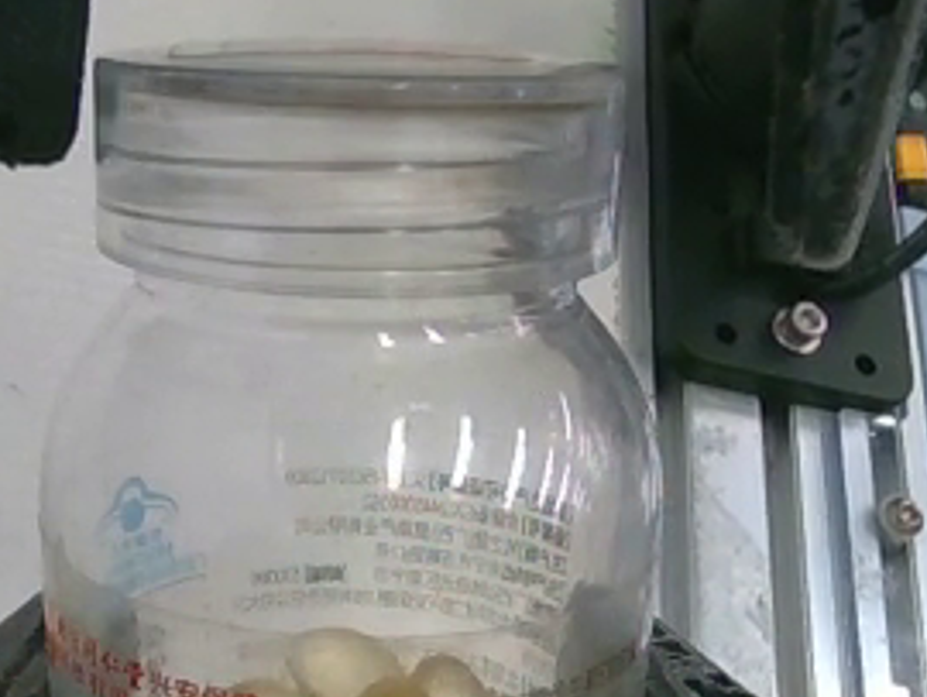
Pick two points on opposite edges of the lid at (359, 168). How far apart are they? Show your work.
Real size ~ 3.6 cm
Opposite edges: (101, 168), (616, 168)
Size in the image = 616 - 101 = 515 px
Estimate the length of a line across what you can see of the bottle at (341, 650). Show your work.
Real size ~ 4.6 cm
Opposite edges: (49, 637), (639, 665)
Size in the image = sqrt((639 - 49)**2 + (665 - 637)**2) = 591 px
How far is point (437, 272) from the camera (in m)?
0.088
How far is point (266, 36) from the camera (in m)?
0.349
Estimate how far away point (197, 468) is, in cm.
9.3
